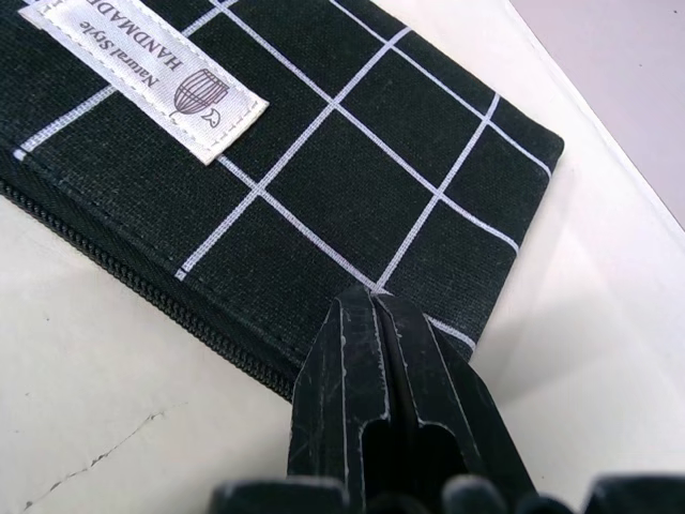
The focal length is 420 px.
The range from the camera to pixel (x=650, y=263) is 6.4 in.
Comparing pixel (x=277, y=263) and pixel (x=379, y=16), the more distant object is pixel (x=379, y=16).
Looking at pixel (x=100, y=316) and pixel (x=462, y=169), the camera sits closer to pixel (x=100, y=316).
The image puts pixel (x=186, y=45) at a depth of 4.5 in.
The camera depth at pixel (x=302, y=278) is 4.0 in.
